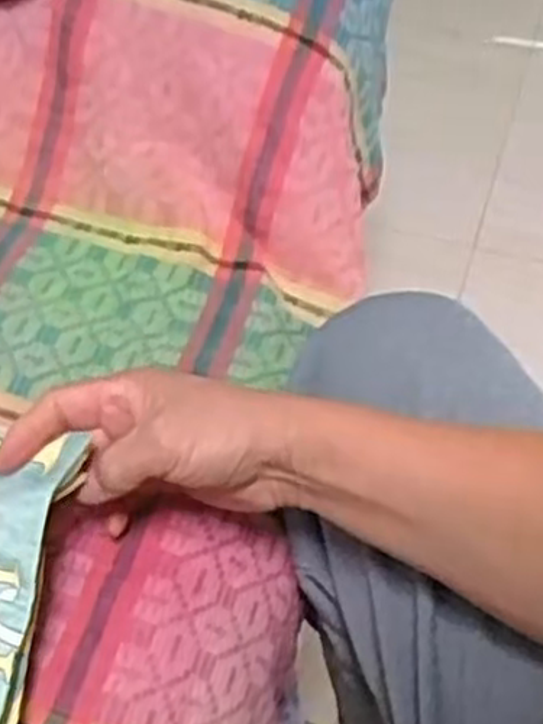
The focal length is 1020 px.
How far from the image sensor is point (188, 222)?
0.698 m

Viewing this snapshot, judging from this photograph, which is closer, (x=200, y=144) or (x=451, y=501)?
(x=451, y=501)

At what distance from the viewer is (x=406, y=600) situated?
0.514 metres

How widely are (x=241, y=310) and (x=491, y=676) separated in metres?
0.277

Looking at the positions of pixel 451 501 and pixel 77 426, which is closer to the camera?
pixel 451 501

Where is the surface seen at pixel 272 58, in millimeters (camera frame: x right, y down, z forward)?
(0, -194, 687)

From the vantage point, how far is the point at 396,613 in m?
0.517

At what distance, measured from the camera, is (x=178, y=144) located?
70.1 cm

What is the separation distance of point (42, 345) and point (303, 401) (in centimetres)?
21.0

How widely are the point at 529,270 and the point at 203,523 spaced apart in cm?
83.5

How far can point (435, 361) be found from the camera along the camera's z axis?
536 millimetres

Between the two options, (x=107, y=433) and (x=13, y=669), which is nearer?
(x=13, y=669)

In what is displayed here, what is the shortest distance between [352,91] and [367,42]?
0.045 metres

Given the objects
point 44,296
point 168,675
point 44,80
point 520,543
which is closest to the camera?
point 520,543

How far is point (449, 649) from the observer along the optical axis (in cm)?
49.6

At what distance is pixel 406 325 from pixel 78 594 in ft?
0.732

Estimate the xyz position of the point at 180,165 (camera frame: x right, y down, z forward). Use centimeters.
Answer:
(-6.2, -13.0, 70.1)

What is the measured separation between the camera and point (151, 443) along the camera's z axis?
0.465m

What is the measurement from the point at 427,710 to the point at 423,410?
15.1 cm

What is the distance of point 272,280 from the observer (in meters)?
0.678

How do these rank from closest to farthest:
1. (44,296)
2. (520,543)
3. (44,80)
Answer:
1. (520,543)
2. (44,296)
3. (44,80)

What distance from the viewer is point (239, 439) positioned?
1.546 ft

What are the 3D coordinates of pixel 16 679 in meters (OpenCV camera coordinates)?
(-0.115, 0.144, 0.444)
